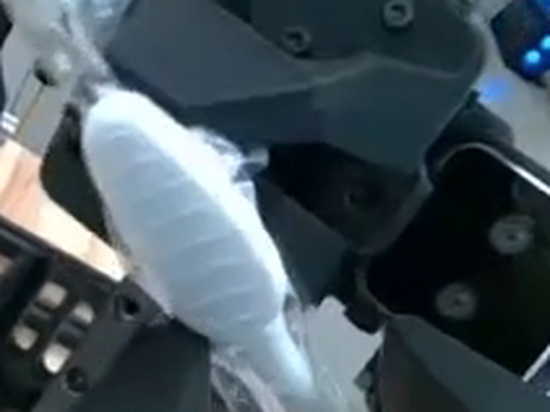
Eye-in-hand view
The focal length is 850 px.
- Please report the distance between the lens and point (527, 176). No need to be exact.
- About 7 inches
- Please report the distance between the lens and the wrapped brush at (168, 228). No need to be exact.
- About 4 inches
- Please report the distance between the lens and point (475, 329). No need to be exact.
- About 7 inches
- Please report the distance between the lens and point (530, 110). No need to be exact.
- About 192 inches
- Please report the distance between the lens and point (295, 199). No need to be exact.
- About 7 inches
